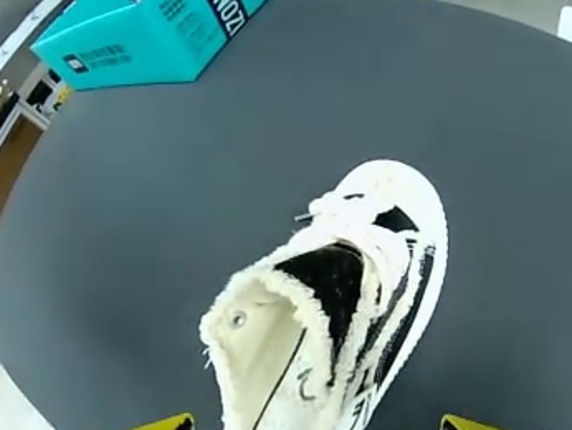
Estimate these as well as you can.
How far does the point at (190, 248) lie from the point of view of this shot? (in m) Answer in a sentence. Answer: The estimated depth of the point at (190, 248) from the camera is 0.316 m.
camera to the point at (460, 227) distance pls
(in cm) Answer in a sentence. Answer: The range from the camera to the point at (460, 227) is 25.3 cm.
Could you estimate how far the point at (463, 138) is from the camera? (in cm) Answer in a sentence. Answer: From the lens, the point at (463, 138) is about 28.8 cm away.
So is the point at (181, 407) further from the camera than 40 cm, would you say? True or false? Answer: false
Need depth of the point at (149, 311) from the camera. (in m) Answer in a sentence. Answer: From the lens, the point at (149, 311) is about 0.301 m away.
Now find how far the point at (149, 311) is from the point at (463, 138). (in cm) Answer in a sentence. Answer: A straight line from the point at (463, 138) to the point at (149, 311) would be 33.4 cm long.
